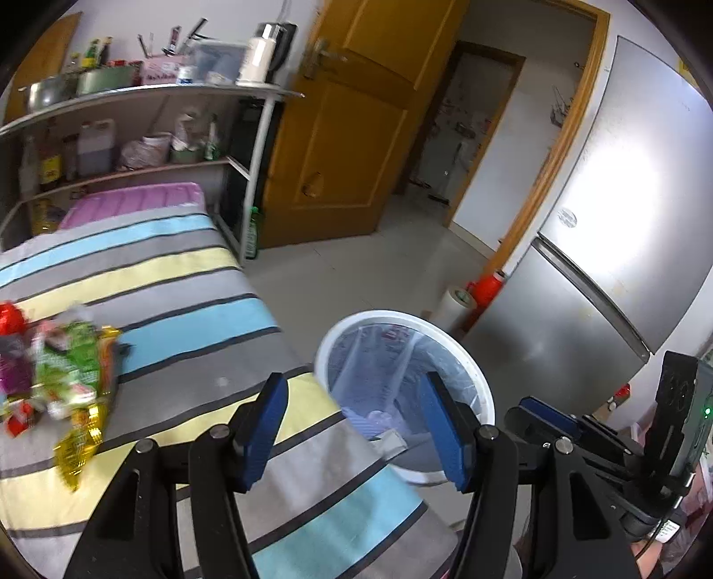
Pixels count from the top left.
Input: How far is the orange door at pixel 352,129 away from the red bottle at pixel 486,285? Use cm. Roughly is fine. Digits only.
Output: 91
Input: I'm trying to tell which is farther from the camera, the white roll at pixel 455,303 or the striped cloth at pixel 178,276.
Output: white roll
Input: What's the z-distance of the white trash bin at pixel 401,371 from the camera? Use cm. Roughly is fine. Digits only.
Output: 44
